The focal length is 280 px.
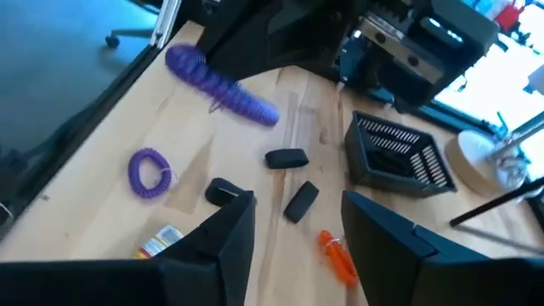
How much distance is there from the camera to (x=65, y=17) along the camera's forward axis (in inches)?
58.97

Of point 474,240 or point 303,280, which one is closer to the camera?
point 303,280

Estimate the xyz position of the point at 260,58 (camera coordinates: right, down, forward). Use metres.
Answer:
(-0.008, -0.046, 0.134)

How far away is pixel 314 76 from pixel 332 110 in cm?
9.0

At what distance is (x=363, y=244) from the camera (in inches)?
3.37

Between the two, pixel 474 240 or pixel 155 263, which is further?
pixel 474 240

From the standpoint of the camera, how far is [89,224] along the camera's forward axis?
0.814 ft

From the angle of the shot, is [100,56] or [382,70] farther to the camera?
[100,56]

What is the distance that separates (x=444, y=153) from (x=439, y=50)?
0.481 m

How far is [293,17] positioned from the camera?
12.4 centimetres

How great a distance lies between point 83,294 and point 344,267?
1.009 feet

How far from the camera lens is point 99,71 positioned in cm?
135.7

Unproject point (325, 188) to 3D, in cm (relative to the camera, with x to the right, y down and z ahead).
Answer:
(6.4, 4.8, 37.6)

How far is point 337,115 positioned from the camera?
0.488 meters

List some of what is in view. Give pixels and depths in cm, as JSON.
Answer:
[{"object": "orange coil", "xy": [337, 254], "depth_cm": 31.0}]

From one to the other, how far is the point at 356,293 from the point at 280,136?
22.2cm

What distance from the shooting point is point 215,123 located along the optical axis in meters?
0.374

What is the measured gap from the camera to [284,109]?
0.445m
